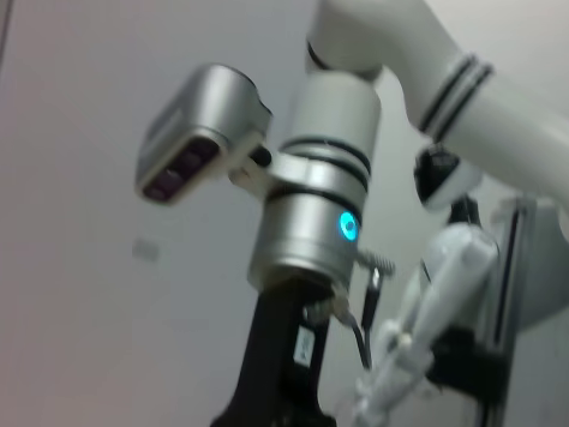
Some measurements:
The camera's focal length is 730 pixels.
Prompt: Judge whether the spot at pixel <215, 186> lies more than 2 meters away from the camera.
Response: no

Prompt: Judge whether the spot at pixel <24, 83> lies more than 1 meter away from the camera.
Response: no

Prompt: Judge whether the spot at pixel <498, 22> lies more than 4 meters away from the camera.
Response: no

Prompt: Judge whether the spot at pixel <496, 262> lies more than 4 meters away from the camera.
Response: no

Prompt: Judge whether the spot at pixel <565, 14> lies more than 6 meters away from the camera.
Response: no

